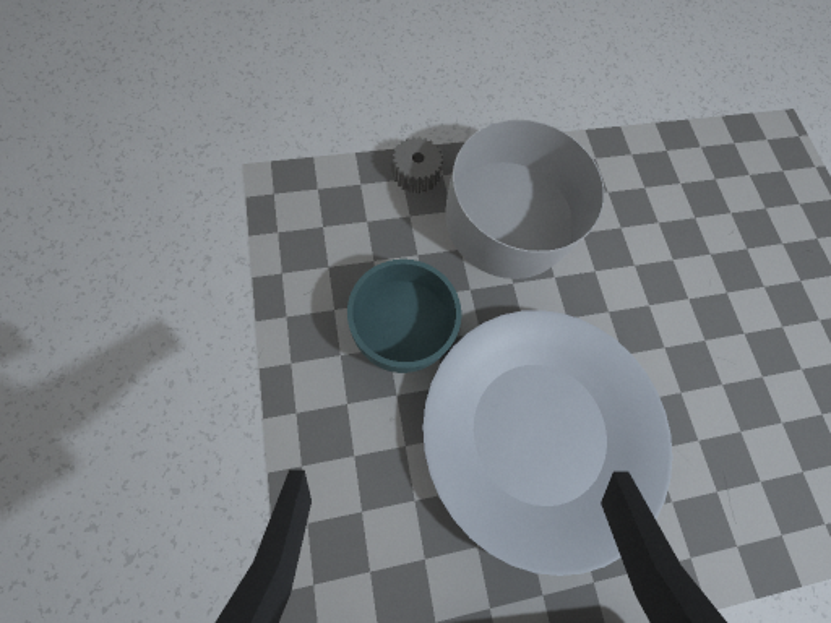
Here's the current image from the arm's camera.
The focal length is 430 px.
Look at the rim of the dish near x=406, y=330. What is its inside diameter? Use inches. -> 2.8 inches.
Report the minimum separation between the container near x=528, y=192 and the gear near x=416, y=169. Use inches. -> 0.5 inches.
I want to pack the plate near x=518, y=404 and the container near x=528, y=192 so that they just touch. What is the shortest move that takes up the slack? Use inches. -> 1.3 inches.
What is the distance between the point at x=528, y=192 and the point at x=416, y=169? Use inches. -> 3.9 inches.
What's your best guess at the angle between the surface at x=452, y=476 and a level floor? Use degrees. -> 27°.
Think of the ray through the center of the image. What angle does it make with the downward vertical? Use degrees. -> 19°.
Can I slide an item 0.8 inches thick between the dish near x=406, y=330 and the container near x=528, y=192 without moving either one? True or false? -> True.
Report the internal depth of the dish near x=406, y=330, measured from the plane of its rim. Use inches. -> 1.1 inches.
